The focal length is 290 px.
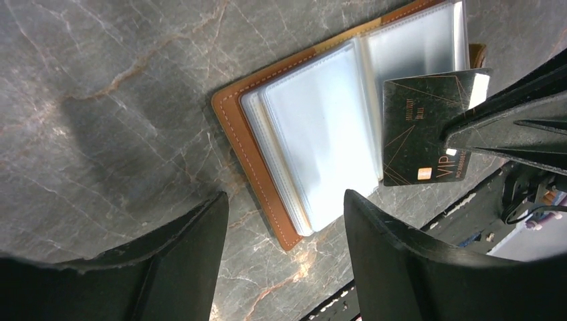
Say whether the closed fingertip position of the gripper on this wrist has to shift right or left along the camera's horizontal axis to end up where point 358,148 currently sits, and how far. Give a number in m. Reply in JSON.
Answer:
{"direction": "right", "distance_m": 0.044}

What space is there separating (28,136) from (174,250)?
7.6cm

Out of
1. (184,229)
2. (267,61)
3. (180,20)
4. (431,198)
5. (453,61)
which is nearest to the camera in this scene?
(184,229)

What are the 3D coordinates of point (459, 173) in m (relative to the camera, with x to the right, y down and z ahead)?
(0.114, 0.008, 0.191)

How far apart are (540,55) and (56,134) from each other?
14.06 inches

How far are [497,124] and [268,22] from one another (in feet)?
0.434

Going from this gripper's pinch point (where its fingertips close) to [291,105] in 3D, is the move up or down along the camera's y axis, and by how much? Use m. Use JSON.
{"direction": "up", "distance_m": 0.047}

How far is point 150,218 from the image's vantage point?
13.7 centimetres

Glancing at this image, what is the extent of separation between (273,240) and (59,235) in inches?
4.20

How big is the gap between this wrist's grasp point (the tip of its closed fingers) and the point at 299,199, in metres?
0.020

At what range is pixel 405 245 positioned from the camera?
0.079m

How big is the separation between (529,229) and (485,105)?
0.356 m

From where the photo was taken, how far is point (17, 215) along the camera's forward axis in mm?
111

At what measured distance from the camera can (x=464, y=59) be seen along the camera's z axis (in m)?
0.178

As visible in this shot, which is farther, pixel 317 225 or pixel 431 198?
pixel 431 198

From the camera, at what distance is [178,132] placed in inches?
5.11

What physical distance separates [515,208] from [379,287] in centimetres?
33.1

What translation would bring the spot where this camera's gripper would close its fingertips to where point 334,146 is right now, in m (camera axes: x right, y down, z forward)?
(0.028, -0.027, 0.016)

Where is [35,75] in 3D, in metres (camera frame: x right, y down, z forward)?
(-0.088, -0.030, 0.100)

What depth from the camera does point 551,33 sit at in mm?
252

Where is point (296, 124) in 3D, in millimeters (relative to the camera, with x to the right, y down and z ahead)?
(4, -19, 149)

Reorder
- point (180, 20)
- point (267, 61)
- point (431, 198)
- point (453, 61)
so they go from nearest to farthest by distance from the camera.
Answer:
point (180, 20), point (267, 61), point (453, 61), point (431, 198)

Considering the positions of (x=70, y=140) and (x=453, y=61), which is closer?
(x=70, y=140)

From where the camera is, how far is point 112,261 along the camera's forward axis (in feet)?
0.212

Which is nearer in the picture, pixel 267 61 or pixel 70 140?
pixel 70 140

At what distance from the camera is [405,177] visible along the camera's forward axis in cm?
19.3

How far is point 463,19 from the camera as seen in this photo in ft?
0.545
